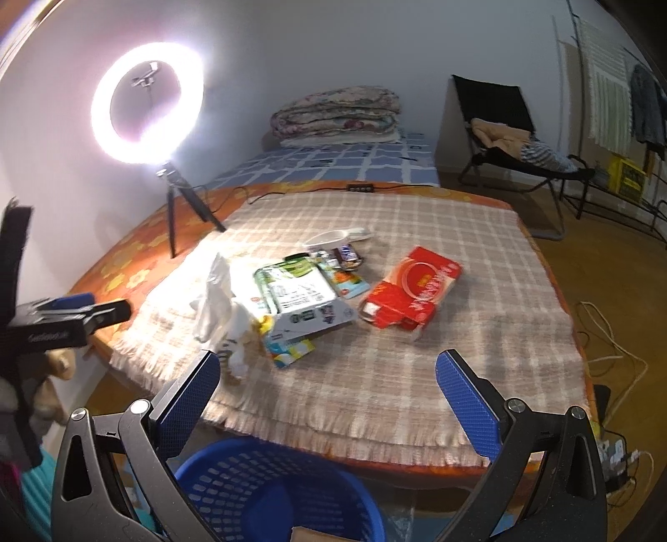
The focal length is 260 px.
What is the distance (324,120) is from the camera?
1198mm

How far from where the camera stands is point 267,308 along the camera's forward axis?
27.0cm

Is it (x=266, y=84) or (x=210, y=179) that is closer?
(x=210, y=179)

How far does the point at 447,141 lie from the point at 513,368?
5.770ft

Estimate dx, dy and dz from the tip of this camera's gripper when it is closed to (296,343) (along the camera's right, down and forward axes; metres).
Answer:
(-0.035, 0.033, 0.132)

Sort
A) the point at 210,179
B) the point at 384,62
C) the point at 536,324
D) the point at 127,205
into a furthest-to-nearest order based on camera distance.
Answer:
the point at 384,62
the point at 210,179
the point at 127,205
the point at 536,324

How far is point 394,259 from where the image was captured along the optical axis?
0.370 m

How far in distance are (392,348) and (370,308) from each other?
0.052 m

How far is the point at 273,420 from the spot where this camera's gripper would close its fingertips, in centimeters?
13.8

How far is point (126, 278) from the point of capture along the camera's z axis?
0.452 metres

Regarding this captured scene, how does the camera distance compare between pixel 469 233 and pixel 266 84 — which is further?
pixel 266 84

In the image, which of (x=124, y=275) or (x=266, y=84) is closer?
(x=124, y=275)

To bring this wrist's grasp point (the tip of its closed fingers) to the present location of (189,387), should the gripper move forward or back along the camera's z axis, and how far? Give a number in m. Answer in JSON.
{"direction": "back", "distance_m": 0.051}

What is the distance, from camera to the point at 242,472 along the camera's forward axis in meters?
0.271

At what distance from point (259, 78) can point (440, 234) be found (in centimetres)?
156.5

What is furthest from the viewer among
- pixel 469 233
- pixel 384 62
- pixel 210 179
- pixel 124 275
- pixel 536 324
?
pixel 384 62

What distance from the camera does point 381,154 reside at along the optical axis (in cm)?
98.0

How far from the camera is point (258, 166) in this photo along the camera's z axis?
3.483 feet

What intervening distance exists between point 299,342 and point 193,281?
23.5 centimetres

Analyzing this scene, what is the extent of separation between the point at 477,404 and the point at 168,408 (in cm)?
10.3

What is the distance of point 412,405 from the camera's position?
20.6 cm

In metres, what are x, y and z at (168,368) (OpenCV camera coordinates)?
(-0.198, 0.113, 0.258)

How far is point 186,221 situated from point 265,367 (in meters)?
0.558

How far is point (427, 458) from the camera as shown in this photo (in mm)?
167

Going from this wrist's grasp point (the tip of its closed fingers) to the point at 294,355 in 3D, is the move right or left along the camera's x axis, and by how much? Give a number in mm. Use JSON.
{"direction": "left", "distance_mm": 36}

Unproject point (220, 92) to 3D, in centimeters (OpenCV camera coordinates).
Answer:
(-55.0, -94.2, 97.2)

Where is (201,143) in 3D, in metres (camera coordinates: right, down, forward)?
(-0.580, -0.612, 0.953)
